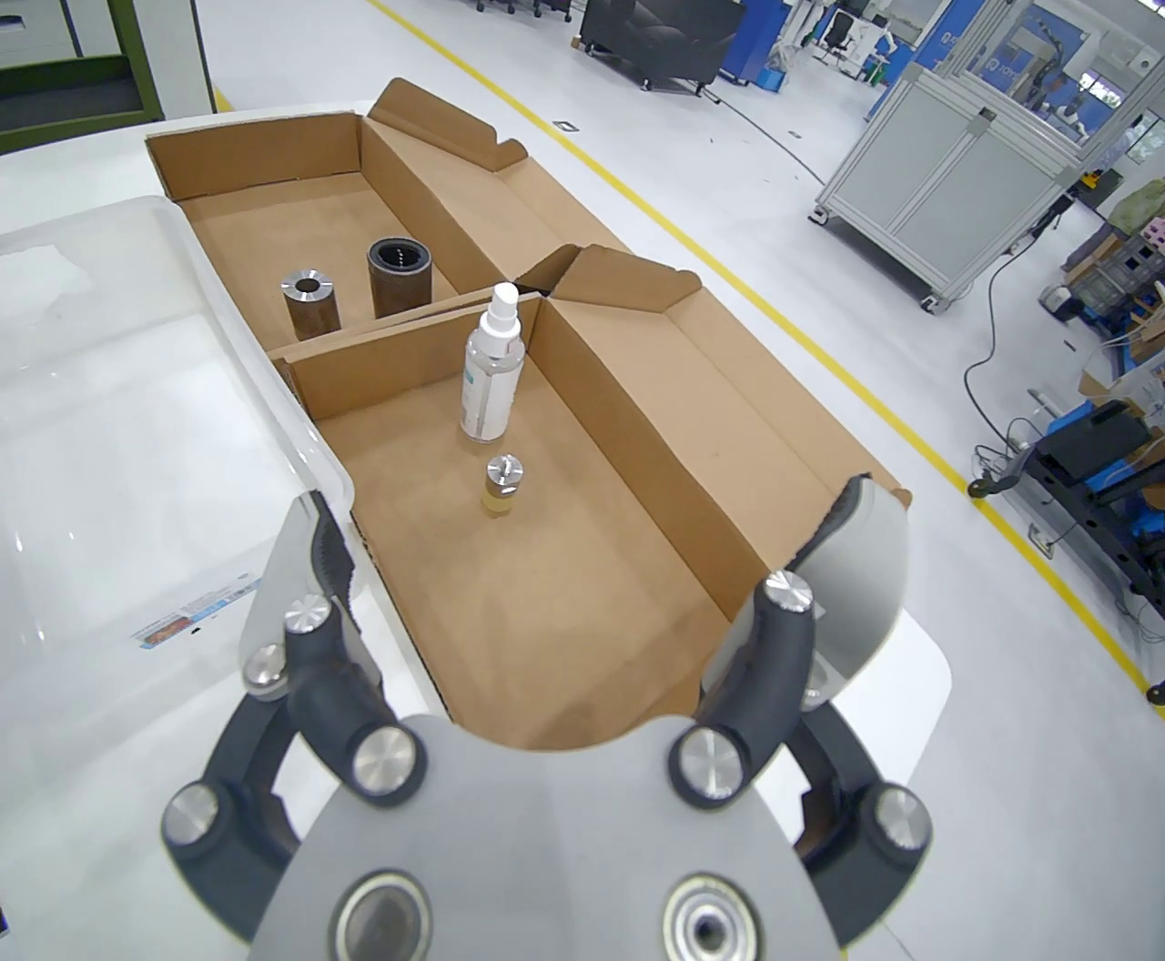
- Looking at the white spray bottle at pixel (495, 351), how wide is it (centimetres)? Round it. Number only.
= 4
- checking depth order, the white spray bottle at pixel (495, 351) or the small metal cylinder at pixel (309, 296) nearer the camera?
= white spray bottle
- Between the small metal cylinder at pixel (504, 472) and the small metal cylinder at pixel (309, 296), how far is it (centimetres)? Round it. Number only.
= 22
